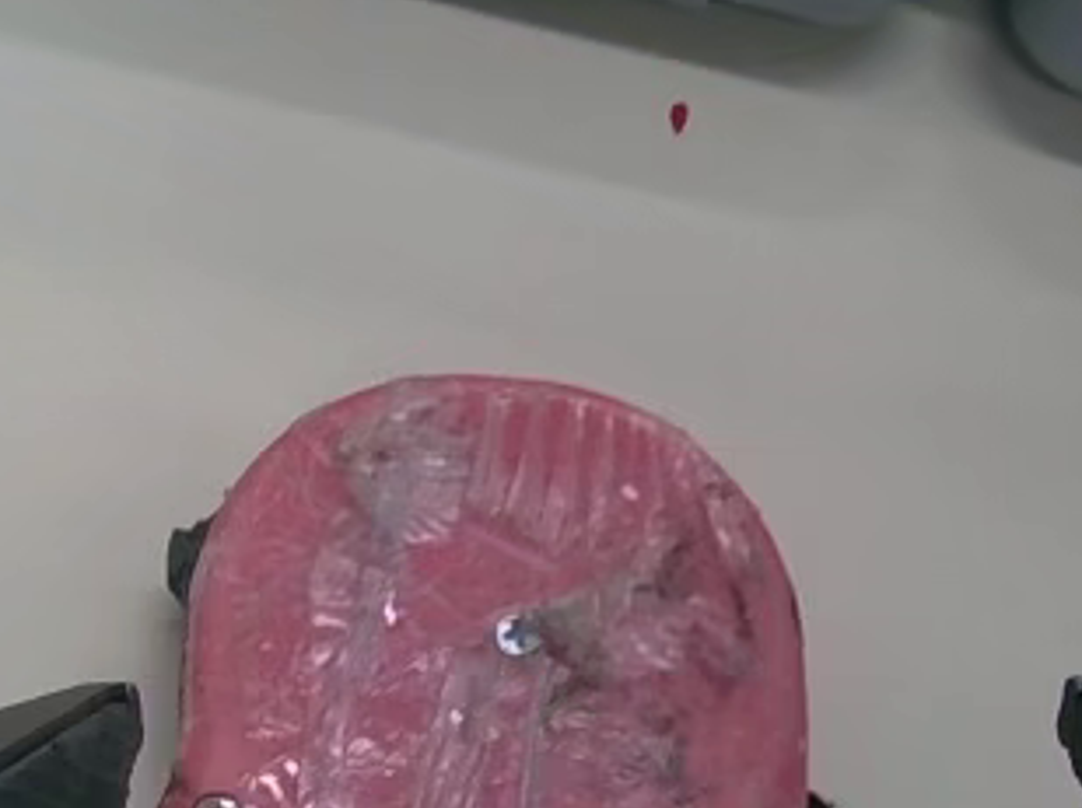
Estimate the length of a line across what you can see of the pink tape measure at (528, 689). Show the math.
Physical size ≈ 5.3 cm
Edge pixels: (180, 689), (807, 689)
Size in the image = 807 − 180 = 627 px
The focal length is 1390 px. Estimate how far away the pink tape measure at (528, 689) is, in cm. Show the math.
Distance = focal length × physical size ÷ size in the image = 1390 × 5.3 ÷ 627 = 11.7 cm
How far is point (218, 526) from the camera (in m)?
0.121
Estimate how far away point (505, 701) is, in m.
0.116
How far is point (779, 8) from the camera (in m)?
0.164
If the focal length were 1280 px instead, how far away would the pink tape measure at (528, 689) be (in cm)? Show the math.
Distance = focal length × physical size ÷ size in the image = 1280 × 5.3 ÷ 627 = 10.8 cm
